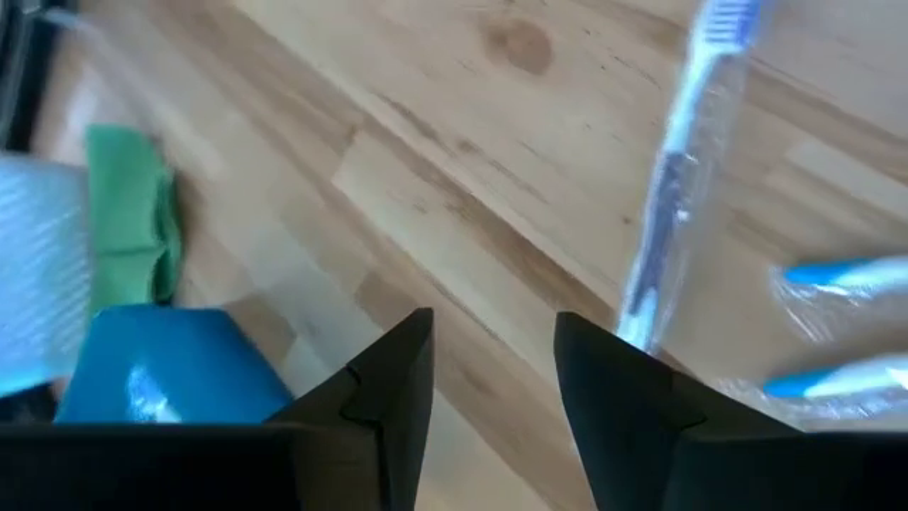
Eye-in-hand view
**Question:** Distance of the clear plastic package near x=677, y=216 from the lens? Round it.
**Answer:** About 0.17 m

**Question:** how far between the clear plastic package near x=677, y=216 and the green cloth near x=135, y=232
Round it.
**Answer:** About 0.36 m

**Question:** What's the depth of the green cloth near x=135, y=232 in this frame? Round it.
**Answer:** About 0.34 m

